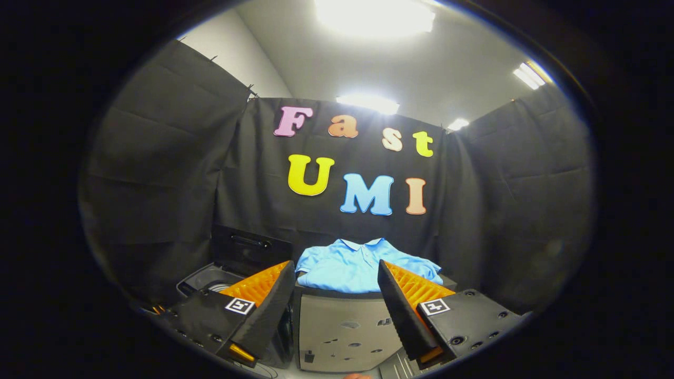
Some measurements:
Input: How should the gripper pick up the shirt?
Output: Pinch the fabric gently and lift it slowly so it doesn't snag or bunch up.
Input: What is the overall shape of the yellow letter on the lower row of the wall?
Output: A U shape
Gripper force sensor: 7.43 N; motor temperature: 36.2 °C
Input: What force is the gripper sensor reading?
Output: The gripper force sensor reads 7.43 N.
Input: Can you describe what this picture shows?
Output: A wide-angle view past two gripper fingers shows a light blue shirt laid out in front of a black curtain with colorful letters spelling "Fast UMI".
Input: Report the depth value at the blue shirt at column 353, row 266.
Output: 40.4 cm.
